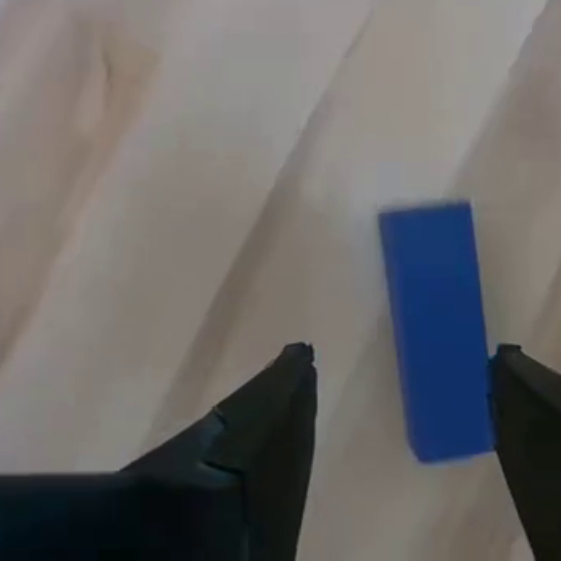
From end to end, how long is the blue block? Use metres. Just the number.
0.074
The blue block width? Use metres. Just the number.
0.026
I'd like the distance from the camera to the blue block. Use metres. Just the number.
0.148
